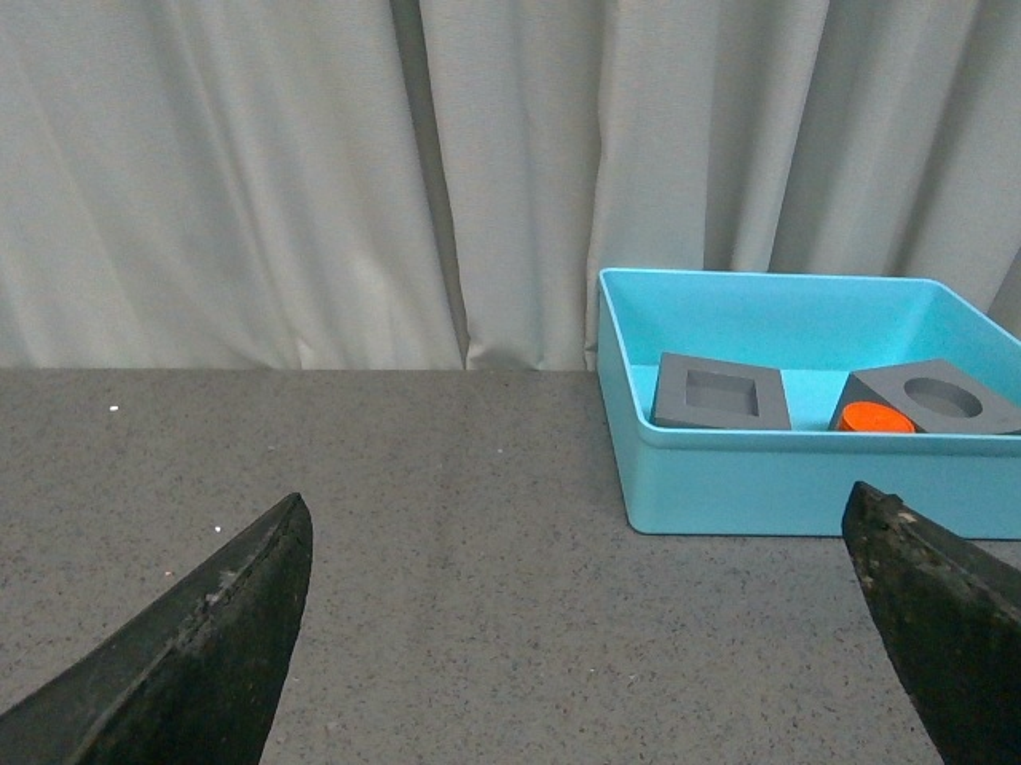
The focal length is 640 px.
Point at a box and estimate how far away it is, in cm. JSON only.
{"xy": [699, 493], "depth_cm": 42.1}
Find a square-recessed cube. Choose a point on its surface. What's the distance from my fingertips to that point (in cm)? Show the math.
Where the fingertips would meet: at (574, 508), depth ≈ 10.2 cm
Square-recessed cube: at (699, 391), depth ≈ 47.3 cm
Forward = object depth - fingertip depth = 47.3 - 10.2 = 37.1 cm
Right of the fingertips ≈ 13.1 cm
Down from the fingertips ≈ -2.0 cm
Straight-line distance = sqrt(forward^2 + right^2 + down^2) = sqrt(37.1^2 + 13.1^2 + (-2.0)^2) = 39.4 cm
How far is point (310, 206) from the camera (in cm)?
53.7
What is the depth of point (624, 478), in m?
0.466
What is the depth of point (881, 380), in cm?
48.0
